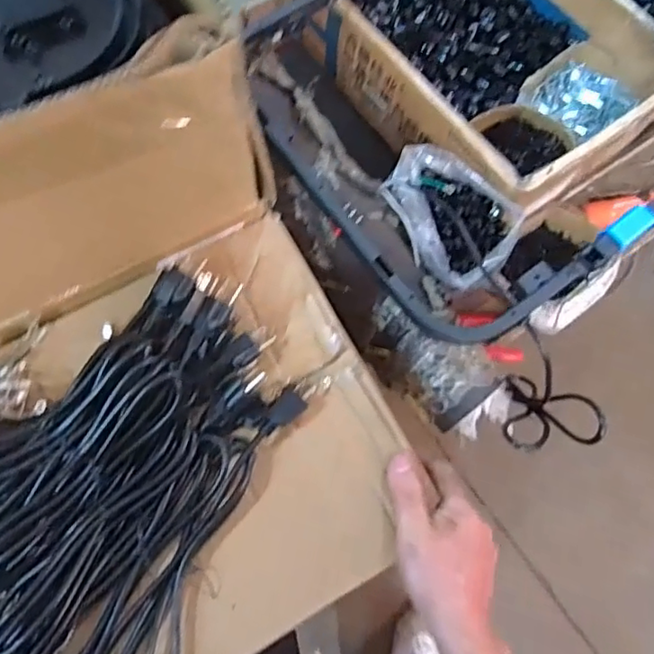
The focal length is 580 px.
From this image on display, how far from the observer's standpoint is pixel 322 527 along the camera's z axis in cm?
56.2

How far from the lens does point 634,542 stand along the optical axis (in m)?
1.588

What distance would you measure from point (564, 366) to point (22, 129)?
66.23 inches

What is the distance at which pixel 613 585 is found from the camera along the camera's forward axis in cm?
162.6

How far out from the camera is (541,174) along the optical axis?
2.364 feet

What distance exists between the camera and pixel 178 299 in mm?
534

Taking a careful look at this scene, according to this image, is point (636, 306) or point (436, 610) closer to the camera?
point (436, 610)

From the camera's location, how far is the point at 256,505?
1.858ft

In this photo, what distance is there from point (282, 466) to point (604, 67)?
2.568ft

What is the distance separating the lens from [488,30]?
3.010ft

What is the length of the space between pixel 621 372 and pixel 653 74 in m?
1.009

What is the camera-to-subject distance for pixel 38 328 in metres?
0.575

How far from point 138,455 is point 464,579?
290 mm

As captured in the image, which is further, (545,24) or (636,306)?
(636,306)

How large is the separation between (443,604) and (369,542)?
7.9 centimetres

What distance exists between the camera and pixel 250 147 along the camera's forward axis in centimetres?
47.6

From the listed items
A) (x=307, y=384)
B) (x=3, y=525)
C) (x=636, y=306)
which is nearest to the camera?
(x=3, y=525)

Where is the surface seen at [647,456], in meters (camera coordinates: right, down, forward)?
(0.785, 0.300, 1.563)

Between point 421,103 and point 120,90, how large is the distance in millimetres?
515

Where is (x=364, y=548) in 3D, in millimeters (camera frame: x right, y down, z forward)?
(31, 186, 552)

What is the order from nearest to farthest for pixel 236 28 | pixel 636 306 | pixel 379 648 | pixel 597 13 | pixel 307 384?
1. pixel 236 28
2. pixel 307 384
3. pixel 597 13
4. pixel 379 648
5. pixel 636 306

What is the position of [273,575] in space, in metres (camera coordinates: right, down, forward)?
(-0.049, 0.209, 0.549)

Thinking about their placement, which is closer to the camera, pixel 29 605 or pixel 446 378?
pixel 29 605
